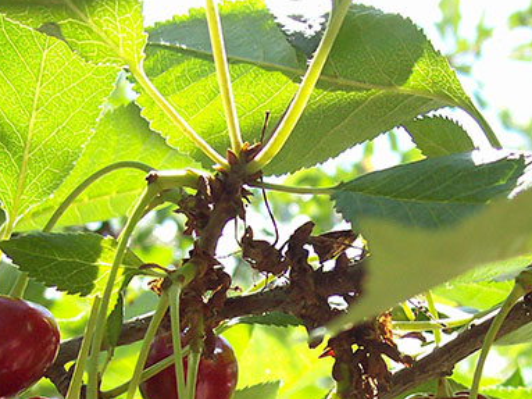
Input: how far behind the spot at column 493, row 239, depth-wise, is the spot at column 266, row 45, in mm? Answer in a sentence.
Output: It's 103 millimetres farther away.
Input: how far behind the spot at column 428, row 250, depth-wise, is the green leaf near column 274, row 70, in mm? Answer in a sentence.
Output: It's 102 millimetres farther away.
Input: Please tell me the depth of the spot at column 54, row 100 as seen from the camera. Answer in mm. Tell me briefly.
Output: Close to 275 millimetres.
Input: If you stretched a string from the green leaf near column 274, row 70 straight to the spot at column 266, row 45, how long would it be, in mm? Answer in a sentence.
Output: It comes to 5 millimetres.
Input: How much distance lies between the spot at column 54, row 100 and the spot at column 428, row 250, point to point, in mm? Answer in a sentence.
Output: The distance is about 135 millimetres.
